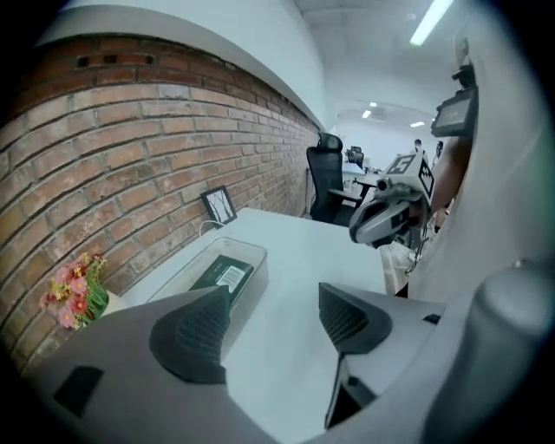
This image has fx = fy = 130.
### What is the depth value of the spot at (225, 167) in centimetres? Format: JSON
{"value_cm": 51.6}

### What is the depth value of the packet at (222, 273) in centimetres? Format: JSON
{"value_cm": 20.6}

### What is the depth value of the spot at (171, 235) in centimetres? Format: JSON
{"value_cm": 35.9}

